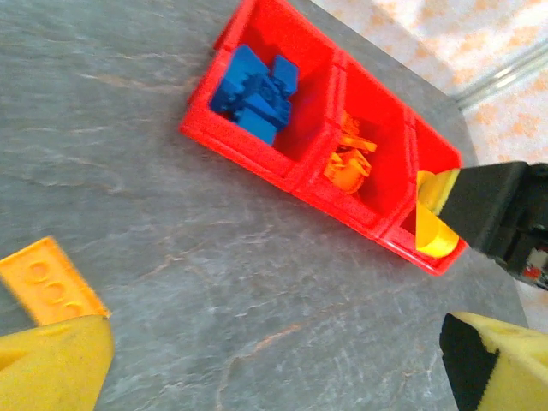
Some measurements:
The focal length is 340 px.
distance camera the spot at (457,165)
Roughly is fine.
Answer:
467 mm
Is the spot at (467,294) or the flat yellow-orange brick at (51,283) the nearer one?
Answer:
the flat yellow-orange brick at (51,283)
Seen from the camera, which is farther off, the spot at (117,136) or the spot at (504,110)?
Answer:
the spot at (504,110)
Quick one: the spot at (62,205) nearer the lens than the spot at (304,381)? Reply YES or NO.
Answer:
YES
